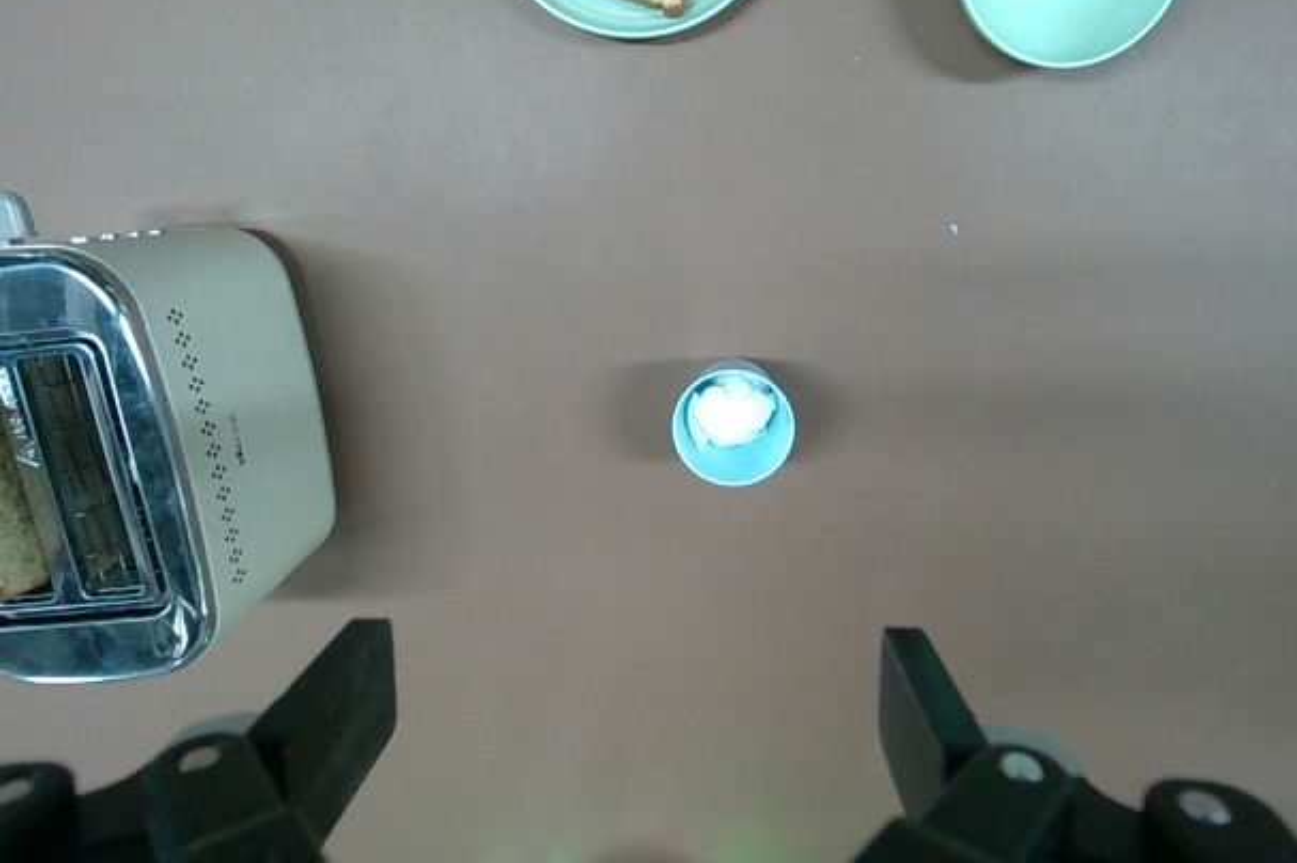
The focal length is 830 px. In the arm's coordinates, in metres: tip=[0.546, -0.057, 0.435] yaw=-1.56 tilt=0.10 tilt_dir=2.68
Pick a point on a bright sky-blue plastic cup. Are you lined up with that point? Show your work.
Bright sky-blue plastic cup: at (729, 466)
Where the gripper would land: (704, 337)
Error right in the image ≈ 0.017 m
Error up in the image ≈ -0.077 m
Image right, in the arm's axes = (cos(yaw), sin(yaw)) = (cos(-1.56), sin(-1.56)) = (0.011, -1.000)
Image up, in the arm's axes = (-sin(yaw), cos(yaw)) = (1.000, 0.011)
Move = error right * image right + error up * image up = 0.017 * (0.011, -1.000) + (-0.077) * (1.000, 0.011) = (-0.077, -0.018) m
Target = tip + move = (0.546, -0.057) + (-0.077, -0.018) = (0.469, -0.075) m
Distance to move = sqrt((-0.077)^2 + (-0.018)^2) = 0.079 m
Lined up (within 0.02 m)? 0.079 >= 0.02, so no
